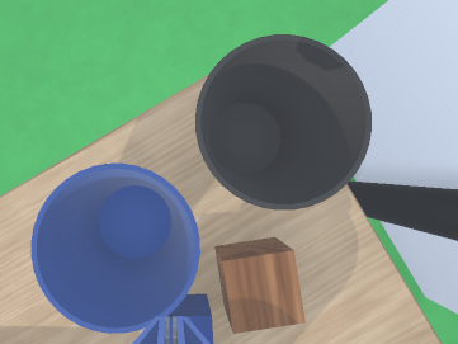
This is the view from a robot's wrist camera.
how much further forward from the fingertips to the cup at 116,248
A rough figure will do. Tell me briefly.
Looks like 16 cm.
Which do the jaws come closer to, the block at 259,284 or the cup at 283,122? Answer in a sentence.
The block — that one's closer.
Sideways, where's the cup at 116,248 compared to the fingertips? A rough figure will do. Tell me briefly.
4 cm to the left, more or less.
